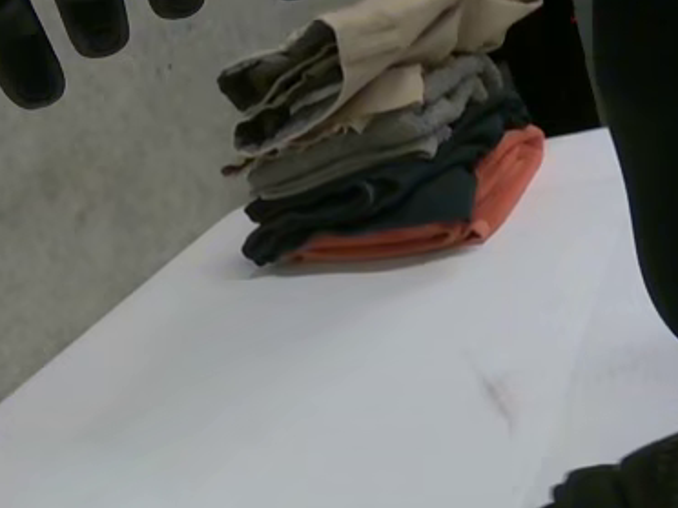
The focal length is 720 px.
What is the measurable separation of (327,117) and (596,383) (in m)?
0.291

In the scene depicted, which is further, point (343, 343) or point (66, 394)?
point (66, 394)

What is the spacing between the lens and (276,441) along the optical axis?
0.443 m

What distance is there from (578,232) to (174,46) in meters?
0.608

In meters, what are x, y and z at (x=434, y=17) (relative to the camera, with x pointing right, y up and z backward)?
(0.073, 0.182, -0.552)

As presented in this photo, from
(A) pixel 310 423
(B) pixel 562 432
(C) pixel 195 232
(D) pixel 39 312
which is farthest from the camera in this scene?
(C) pixel 195 232

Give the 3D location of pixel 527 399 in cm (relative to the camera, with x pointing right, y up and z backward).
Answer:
(10.3, -8.0, -39.4)

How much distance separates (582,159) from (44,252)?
1.793 ft

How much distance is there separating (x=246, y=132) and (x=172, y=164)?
32.1 centimetres

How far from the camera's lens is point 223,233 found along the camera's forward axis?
901 mm

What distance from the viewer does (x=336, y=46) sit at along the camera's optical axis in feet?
1.722

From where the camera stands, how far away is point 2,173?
27.97 inches

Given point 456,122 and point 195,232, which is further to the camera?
point 195,232

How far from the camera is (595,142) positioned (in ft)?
2.292

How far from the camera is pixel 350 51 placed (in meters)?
0.503

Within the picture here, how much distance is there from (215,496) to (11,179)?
1.498 feet

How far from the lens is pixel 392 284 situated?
0.575 m

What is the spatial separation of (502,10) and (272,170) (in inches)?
9.37

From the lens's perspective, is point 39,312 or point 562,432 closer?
point 562,432

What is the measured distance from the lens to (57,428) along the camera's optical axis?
578 millimetres

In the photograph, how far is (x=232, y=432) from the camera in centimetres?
46.9

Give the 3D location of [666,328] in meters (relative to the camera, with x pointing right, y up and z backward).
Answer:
(0.182, -0.042, -0.405)

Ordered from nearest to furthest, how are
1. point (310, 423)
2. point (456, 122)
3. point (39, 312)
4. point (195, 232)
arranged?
point (310, 423) < point (456, 122) < point (39, 312) < point (195, 232)
